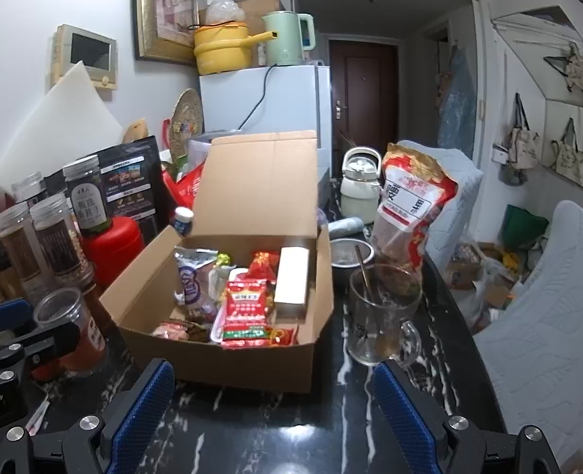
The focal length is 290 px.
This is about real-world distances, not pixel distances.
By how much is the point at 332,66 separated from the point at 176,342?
154.83 inches

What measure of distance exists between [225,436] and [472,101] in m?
2.263

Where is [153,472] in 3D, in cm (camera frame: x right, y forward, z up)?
(-14.2, 20.2, -23.8)

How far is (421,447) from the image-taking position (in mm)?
66

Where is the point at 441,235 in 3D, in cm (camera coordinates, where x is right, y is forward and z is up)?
(37.4, 66.3, 1.4)

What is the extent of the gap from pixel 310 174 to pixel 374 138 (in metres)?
3.585

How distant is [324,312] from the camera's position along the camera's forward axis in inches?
11.15

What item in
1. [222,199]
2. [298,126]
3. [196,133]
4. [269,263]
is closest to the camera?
[269,263]

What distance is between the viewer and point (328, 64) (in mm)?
3336

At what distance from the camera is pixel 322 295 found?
12.38 inches

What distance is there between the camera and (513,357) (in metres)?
0.486

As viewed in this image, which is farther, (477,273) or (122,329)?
(477,273)

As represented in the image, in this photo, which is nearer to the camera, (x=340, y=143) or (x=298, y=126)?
(x=298, y=126)

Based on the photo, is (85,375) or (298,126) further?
(298,126)

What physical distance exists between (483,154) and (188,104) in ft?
5.943

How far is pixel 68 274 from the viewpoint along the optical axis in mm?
323

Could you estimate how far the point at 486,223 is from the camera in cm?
184.2

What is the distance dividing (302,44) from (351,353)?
1128 millimetres

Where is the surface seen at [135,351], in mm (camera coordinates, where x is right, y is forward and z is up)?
(-194, 304, -137)

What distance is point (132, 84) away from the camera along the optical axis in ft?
2.310

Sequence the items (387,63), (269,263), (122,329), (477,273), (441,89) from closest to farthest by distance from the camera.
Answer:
(122,329), (269,263), (477,273), (441,89), (387,63)

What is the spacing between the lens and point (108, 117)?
22.82 inches

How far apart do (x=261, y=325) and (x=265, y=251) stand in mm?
166
